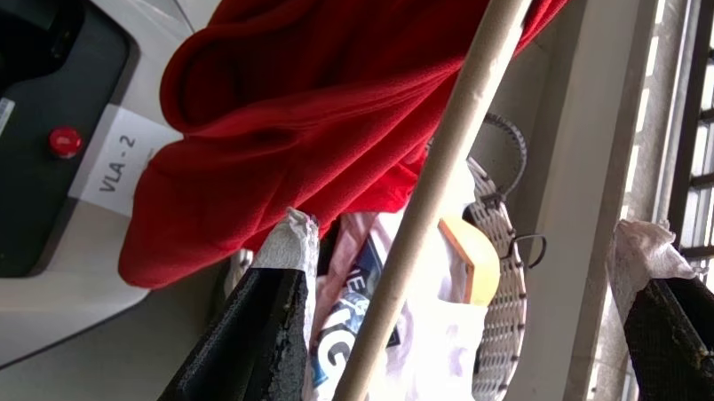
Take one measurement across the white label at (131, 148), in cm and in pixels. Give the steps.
True size ≈ 10.0 cm
Opposite edges: (106, 207), (145, 117)
Size in the image = √((145 − 106)² + (207 − 117)²) = 98 px
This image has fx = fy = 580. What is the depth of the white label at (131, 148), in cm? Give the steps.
Distance from the camera = focal length × true size ÷ size in the image = 580 × 10.0 ÷ 98 = 59.2 cm
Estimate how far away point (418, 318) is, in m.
0.617
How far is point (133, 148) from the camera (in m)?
0.575
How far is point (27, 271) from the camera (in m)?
0.519
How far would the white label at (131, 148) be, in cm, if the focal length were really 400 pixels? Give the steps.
Distance from the camera = focal length × true size ÷ size in the image = 400 × 10.0 ÷ 98 = 40.8 cm
